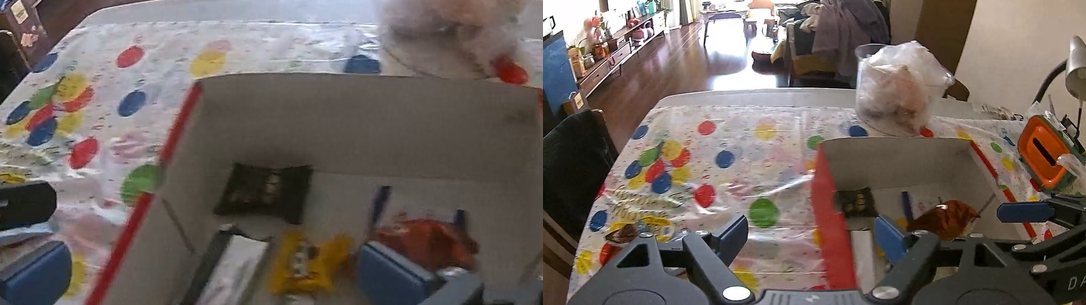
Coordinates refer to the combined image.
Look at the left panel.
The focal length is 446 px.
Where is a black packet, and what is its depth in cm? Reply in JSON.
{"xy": [265, 191], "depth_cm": 35.7}
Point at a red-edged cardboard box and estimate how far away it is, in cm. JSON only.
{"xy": [369, 119], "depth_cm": 33.3}
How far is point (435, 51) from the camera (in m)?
0.456
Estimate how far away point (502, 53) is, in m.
0.401
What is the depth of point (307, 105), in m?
0.344
